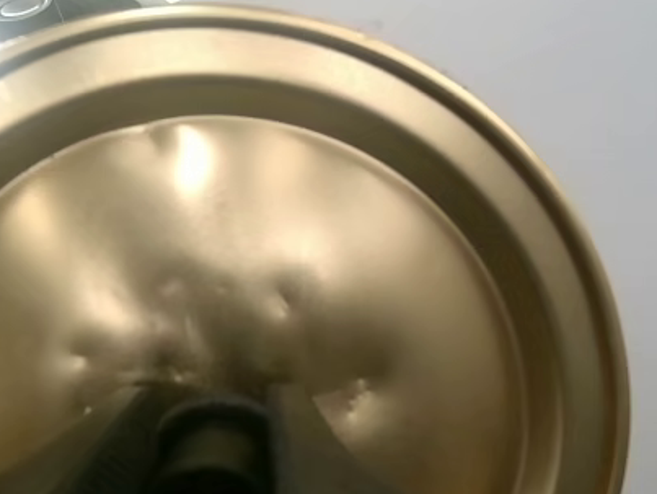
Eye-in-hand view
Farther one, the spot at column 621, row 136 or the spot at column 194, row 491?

The spot at column 621, row 136.

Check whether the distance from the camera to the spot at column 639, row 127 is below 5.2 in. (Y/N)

N.

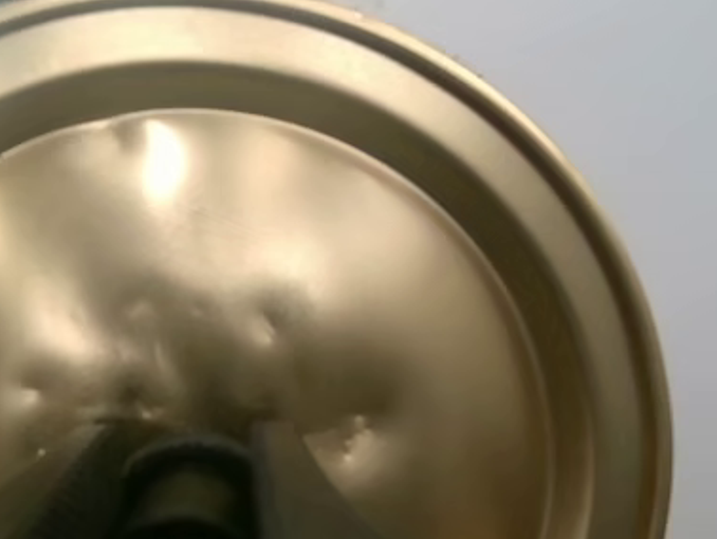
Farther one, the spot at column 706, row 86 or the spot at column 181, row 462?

The spot at column 706, row 86.

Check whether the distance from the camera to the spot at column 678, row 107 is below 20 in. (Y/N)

Y.

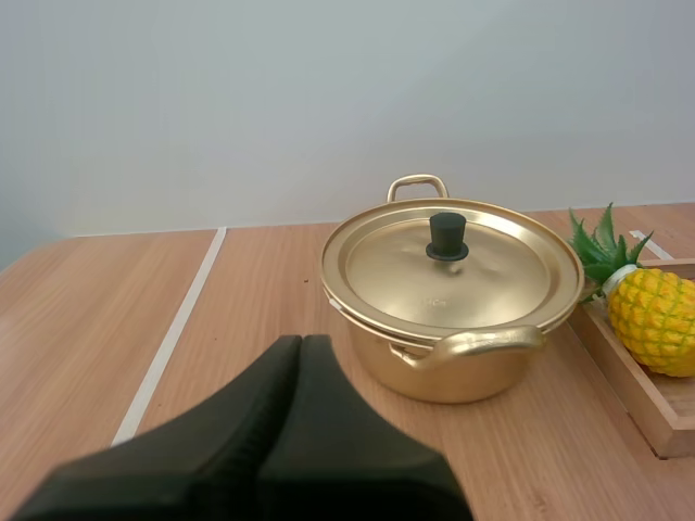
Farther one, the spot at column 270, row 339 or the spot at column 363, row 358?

The spot at column 270, row 339.

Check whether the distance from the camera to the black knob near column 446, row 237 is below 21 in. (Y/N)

Y.

